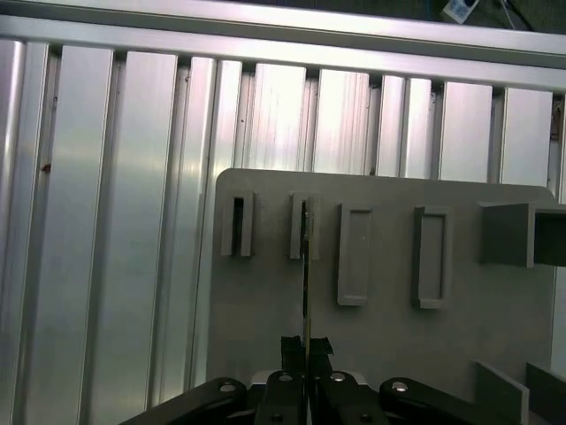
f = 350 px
Report the point-to-point distance between the flat grey plastic plate near (257, 320) and the ribbed silver metal table near (116, 230). 10.1 cm.
Find the depth of the ribbed aluminium desk near (133, 222). 21.2 cm.
What distance is the flat grey plastic plate near (257, 320) from the camera at? 20.4 cm.
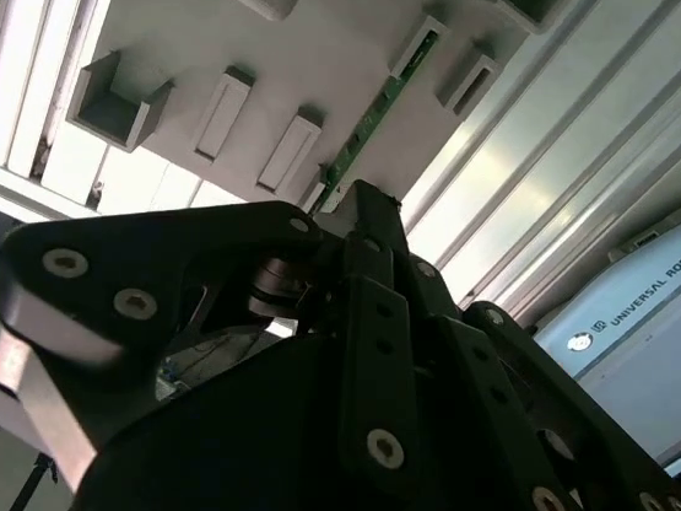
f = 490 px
Report the point-to-point distance between the spot at (583, 170) and the ram near (377, 109). 14.8 cm.
Find the depth of the ram near (377, 109). 27.8 cm.
What distance is the spot at (583, 170) from the camera at? 31.9 cm.
